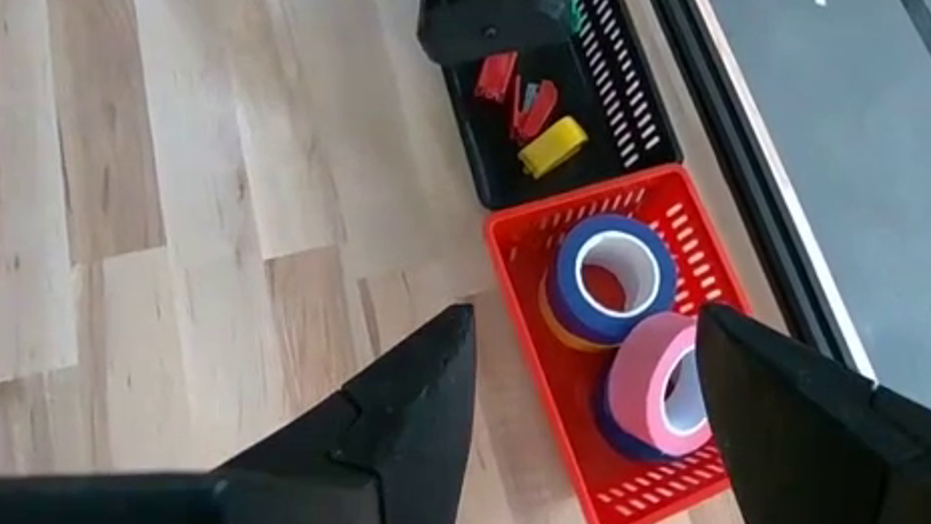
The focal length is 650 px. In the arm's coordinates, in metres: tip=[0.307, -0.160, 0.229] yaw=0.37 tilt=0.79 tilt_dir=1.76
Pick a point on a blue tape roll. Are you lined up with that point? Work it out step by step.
Blue tape roll: at (612, 243)
Where the gripper would land if lowered vertically: (466, 444)
Error right in the picture ≈ 0.066 m
Error up in the picture ≈ 0.093 m
Picture right, in the arm's axes = (cos(yaw), sin(yaw)) = (cos(0.37), sin(0.37)) = (0.932, 0.362)
Picture up, in the arm's axes = (-sin(yaw), cos(yaw)) = (-0.362, 0.932)
Move = error right × picture right + error up × picture up = 0.066 × (0.932, 0.362) + 0.093 × (-0.362, 0.932) = (0.028, 0.111) m
Goal = tip + move = (0.307, -0.160) + (0.028, 0.111) = (0.335, -0.049) m
Distance to move = √(0.028² + 0.111²) = 0.114 m
Lined up (within 0.02 m)? 0.114 ≥ 0.02, so no
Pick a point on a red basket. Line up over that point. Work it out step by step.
Red basket: at (635, 494)
Where the gripper would land if lowered vertically: (466, 444)
Error right in the picture ≈ 0.079 m
Error up in the picture ≈ -0.023 m
Picture right, in the arm's axes = (cos(yaw), sin(yaw)) = (cos(0.37), sin(0.37)) = (0.932, 0.362)
Picture up, in the arm's axes = (-sin(yaw), cos(yaw)) = (-0.362, 0.932)
Move = error right × picture right + error up × picture up = 0.079 × (0.932, 0.362) + (-0.023) × (-0.362, 0.932) = (0.082, 0.007) m
Goal = tip + move = (0.307, -0.160) + (0.082, 0.007) = (0.389, -0.153) m
Distance to move = √(0.082² + 0.007²) = 0.082 m
Lined up already (within 0.02 m)? 0.082 ≥ 0.02, so no
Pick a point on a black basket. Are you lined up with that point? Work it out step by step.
Black basket: at (594, 67)
Where the gripper would land if lowered vertically: (466, 444)
Error right in the picture ≈ 0.068 m
Error up in the picture ≈ 0.219 m
Picture right, in the arm's axes = (cos(yaw), sin(yaw)) = (cos(0.37), sin(0.37)) = (0.932, 0.362)
Picture up, in the arm's axes = (-sin(yaw), cos(yaw)) = (-0.362, 0.932)
Move = error right × picture right + error up × picture up = 0.068 × (0.932, 0.362) + 0.219 × (-0.362, 0.932) = (-0.016, 0.229) m
Goal = tip + move = (0.307, -0.160) + (-0.016, 0.229) = (0.291, 0.069) m
Distance to move = √((-0.016)² + 0.229²) = 0.230 m
Lined up (within 0.02 m)? 0.230 ≥ 0.02, so no
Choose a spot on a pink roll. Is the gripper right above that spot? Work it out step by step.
Pink roll: at (657, 414)
Where the gripper would land if lowered vertically: (466, 444)
Error right in the picture ≈ 0.077 m
Error up in the picture ≈ 0.009 m
Picture right, in the arm's axes = (cos(yaw), sin(yaw)) = (cos(0.37), sin(0.37)) = (0.932, 0.362)
Picture up, in the arm's axes = (-sin(yaw), cos(yaw)) = (-0.362, 0.932)
Move = error right × picture right + error up × picture up = 0.077 × (0.932, 0.362) + 0.009 × (-0.362, 0.932) = (0.069, 0.036) m
Goal = tip + move = (0.307, -0.160) + (0.069, 0.036) = (0.376, -0.124) m
Distance to move = √(0.069² + 0.036²) = 0.078 m
Lined up (within 0.02 m)? 0.078 ≥ 0.02, so no
